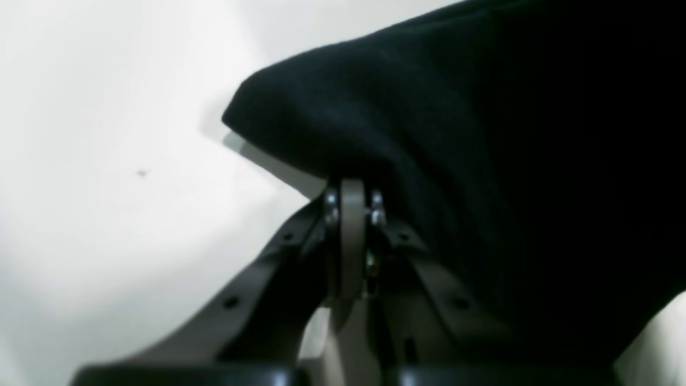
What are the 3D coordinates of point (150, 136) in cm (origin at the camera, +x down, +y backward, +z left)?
(-2.2, -11.0, 7.5)

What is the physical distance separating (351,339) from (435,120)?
0.309 ft

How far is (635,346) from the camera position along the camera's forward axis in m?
0.13

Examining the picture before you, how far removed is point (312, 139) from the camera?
0.11 m

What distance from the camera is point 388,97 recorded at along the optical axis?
4.62 inches

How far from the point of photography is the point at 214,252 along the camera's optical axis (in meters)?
0.11

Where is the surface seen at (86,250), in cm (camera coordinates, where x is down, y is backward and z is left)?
(1.9, -10.1, 9.2)

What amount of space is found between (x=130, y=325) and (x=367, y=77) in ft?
0.41

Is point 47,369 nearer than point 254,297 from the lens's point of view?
No

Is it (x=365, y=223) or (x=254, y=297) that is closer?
(x=254, y=297)

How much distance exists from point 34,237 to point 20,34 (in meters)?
0.08

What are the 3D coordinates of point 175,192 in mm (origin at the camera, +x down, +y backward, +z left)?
(-1, -109, 65)

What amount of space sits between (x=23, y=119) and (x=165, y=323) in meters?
0.09

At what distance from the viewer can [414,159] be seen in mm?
119

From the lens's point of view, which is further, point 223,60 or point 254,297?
point 223,60

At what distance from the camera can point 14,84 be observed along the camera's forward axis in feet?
0.34

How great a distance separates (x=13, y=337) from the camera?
3.64 inches

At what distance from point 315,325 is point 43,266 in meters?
0.10

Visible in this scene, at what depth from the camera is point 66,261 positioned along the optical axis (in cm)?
9.9

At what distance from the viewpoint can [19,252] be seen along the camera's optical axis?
0.10m

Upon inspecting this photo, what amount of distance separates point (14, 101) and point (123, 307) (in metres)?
0.09
